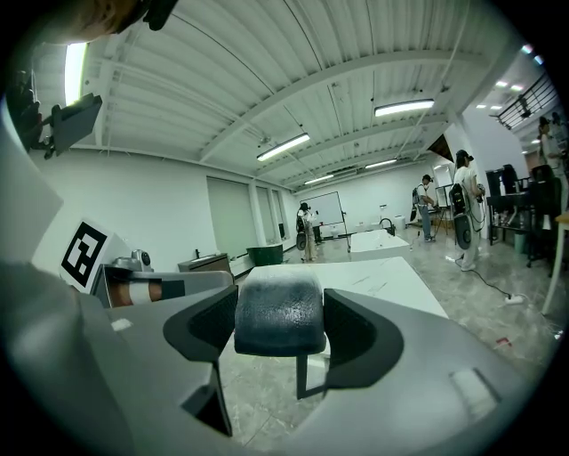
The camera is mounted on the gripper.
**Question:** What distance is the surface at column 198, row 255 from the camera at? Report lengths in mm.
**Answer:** The surface at column 198, row 255 sits about 2278 millimeters away.

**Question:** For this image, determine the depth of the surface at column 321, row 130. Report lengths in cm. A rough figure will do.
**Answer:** 250 centimeters from the camera.

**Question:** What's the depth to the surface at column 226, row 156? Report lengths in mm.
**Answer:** Roughly 2833 millimeters from the viewpoint.

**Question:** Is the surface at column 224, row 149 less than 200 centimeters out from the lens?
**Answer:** No

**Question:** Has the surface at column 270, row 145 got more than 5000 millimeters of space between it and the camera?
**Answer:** No

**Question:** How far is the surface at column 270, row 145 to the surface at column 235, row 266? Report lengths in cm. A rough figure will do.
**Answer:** Around 288 centimeters, point to point.

